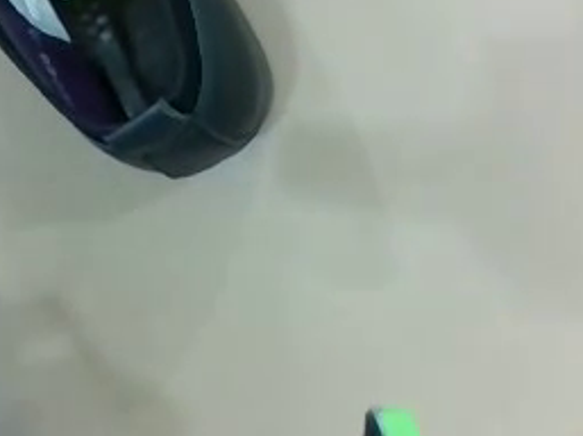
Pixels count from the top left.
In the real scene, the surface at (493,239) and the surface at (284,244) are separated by 9 cm, point to point.
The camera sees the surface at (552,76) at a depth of 33 cm.
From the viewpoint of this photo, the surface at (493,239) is 35 cm away.
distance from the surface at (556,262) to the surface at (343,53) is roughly 13 cm
